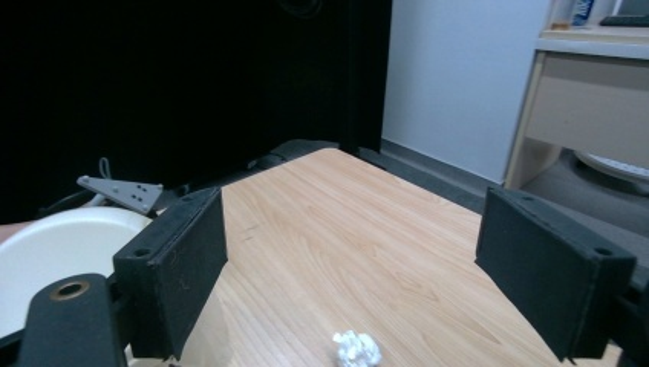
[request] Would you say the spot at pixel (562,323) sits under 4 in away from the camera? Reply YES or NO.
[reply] YES
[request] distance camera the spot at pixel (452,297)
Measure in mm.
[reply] about 382 mm
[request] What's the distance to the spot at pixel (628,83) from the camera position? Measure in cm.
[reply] about 106.1 cm
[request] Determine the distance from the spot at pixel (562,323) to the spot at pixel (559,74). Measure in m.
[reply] about 1.441 m
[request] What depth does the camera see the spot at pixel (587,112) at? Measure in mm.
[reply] about 1174 mm
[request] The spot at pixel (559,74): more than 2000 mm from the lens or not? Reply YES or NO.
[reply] NO
